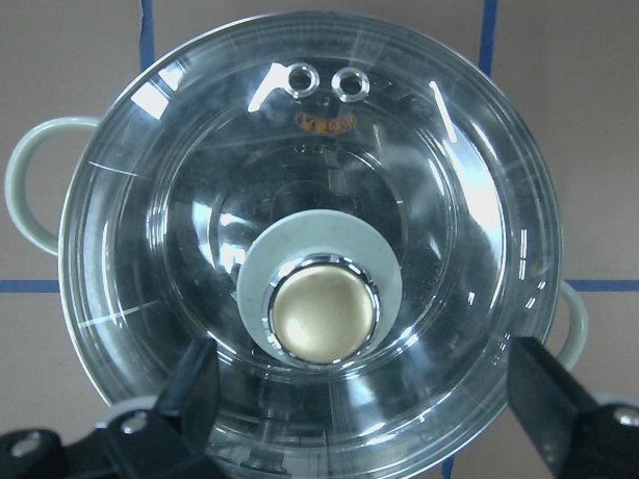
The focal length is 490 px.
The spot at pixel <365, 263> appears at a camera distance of 7.5 in.
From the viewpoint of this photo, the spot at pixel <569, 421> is 4.2 in away.
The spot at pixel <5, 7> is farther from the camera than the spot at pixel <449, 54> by 4.2 in.
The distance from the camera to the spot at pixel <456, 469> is 16.7 in.
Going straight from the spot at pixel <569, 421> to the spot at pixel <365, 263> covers 3.7 in.
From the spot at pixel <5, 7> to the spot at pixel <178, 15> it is 4.5 in.
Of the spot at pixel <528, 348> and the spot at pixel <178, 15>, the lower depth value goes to the spot at pixel <528, 348>.
